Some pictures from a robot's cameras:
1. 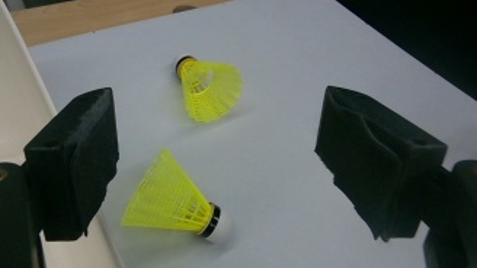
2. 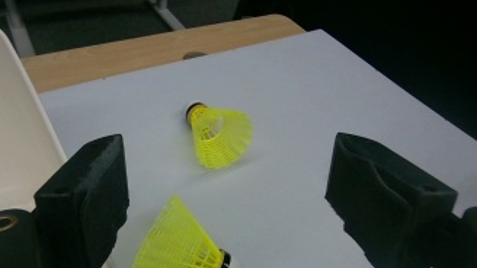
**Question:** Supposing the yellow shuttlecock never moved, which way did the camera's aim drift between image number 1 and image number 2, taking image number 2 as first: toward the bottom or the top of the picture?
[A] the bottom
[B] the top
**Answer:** [A]

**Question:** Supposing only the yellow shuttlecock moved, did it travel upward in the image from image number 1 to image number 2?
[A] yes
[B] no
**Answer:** [B]

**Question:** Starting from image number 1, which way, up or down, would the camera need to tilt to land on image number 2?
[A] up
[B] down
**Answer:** [A]

